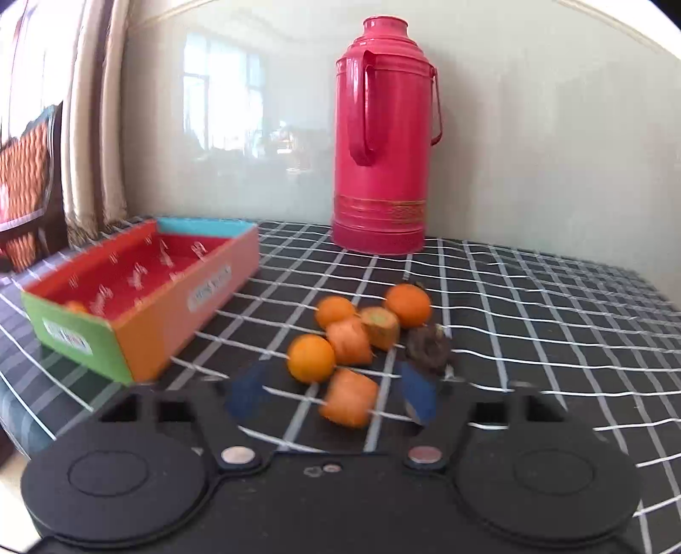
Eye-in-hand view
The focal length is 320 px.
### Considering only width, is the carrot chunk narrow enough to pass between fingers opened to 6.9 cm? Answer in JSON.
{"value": true}

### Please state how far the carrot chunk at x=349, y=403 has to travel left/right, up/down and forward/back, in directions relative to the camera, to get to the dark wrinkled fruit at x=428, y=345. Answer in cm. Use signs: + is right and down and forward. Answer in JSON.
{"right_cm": 5.7, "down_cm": -2.3, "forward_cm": 4.5}

